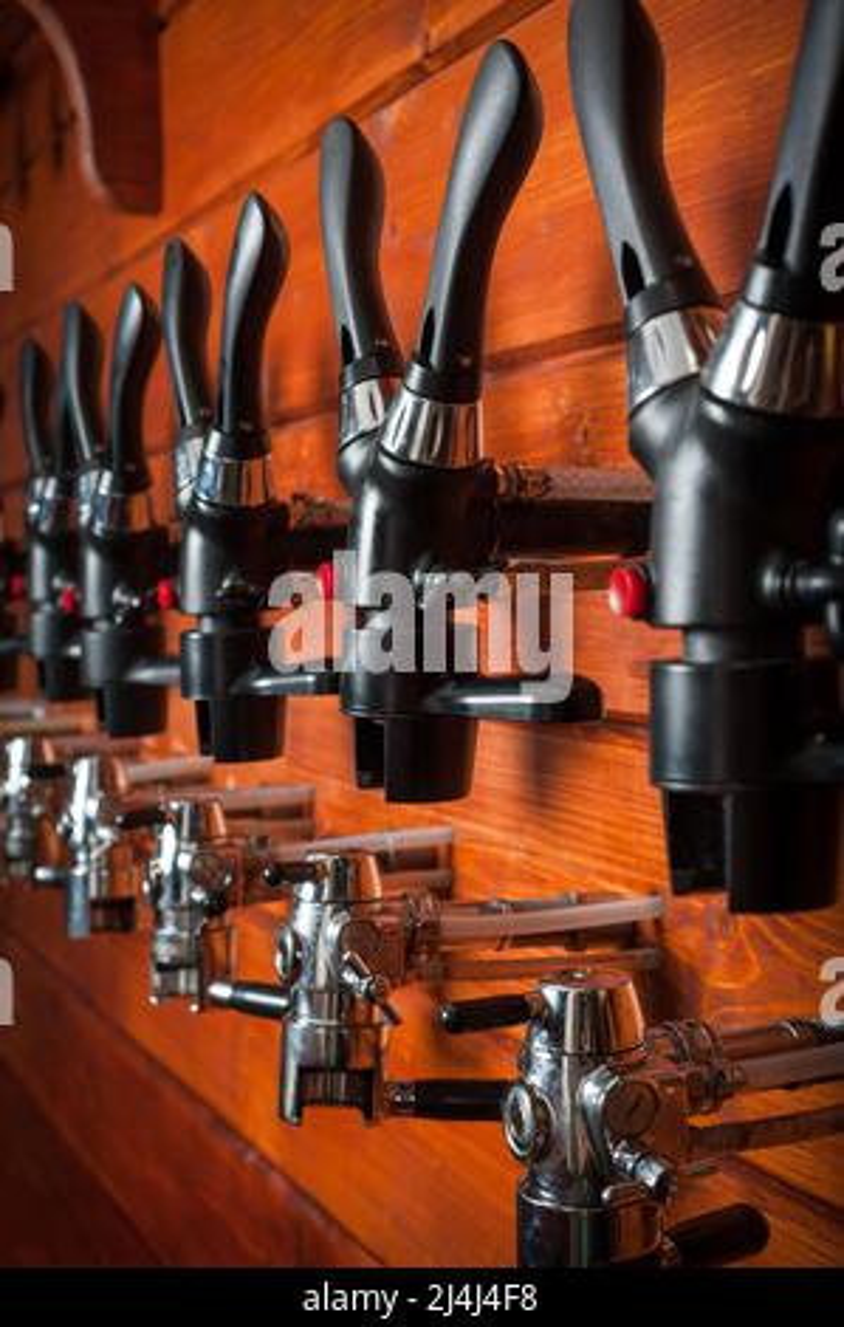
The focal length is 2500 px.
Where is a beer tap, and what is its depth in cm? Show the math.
Location: (441, 455)
Edge pixels: (441, 794), (486, 55)
Span in the image = √((486 − 441)² + (794 − 55)²) = 740 px
True span ≈ 27.2 cm
Distance from the camera = focal length × true span ÷ span in the image = 2500 × 27.2 ÷ 740 = 91.9 cm
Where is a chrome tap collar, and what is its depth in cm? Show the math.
Location: (594, 1012)
Edge pixels: (540, 989), (642, 1031)
Span in the image = √((642 − 540)² + (1031 − 989)²) = 110 px
True span ≈ 4.0 cm
Distance from the camera = focal length × true span ÷ span in the image = 2500 × 4.0 ÷ 110 = 90.9 cm
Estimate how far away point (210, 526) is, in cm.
111.7
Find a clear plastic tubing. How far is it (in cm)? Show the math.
Location: (546, 919)
Edge pixels: (441, 930), (661, 907)
Span in the image = √((661 − 441)² + (930 − 907)²) = 221 px
True span ≈ 9.3 cm
Distance from the camera = focal length × true span ÷ span in the image = 2500 × 9.3 ÷ 221 = 105.2 cm
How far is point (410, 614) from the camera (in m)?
0.929
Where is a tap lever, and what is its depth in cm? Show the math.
Location: (475, 224)
Edge pixels: (436, 399), (515, 46)
Span in the image = √((515 − 436)² + (399 − 46)²) = 362 px
True span ≈ 12.8 cm
Distance from the camera = focal length × true span ÷ span in the image = 2500 × 12.8 ÷ 362 = 88.4 cm
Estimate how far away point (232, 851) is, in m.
1.214
